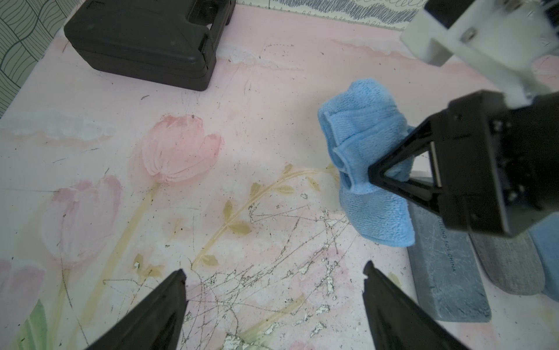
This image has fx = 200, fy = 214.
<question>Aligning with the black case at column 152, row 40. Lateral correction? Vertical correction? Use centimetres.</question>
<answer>17.0 cm left, 11.6 cm up.</answer>
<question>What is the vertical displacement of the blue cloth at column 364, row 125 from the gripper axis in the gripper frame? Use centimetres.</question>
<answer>3.9 cm up.</answer>
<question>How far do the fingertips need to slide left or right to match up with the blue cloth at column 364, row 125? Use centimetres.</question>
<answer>8.5 cm right.</answer>
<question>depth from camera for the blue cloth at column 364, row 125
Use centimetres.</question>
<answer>Around 19.0 cm.</answer>
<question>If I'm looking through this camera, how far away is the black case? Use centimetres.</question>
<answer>Around 27.0 cm.</answer>
